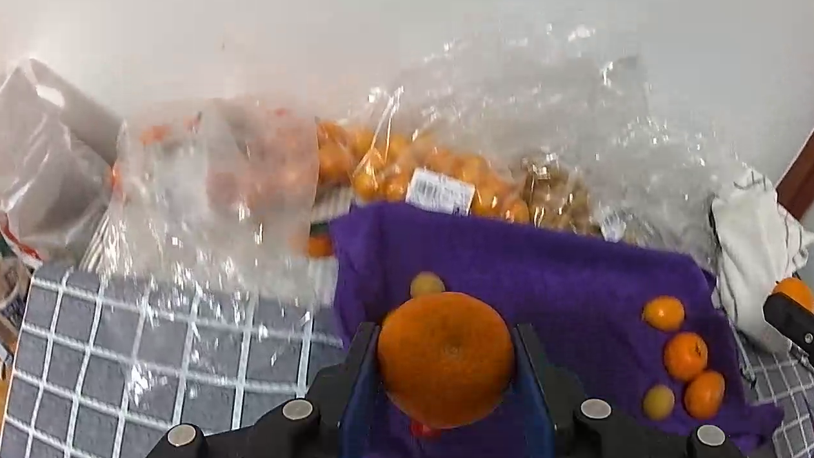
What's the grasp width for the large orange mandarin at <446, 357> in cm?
Roughly 3.6 cm.
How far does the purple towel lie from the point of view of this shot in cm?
Roughly 34.1 cm.
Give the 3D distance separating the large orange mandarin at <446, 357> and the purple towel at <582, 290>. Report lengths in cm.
Roughly 27.2 cm.
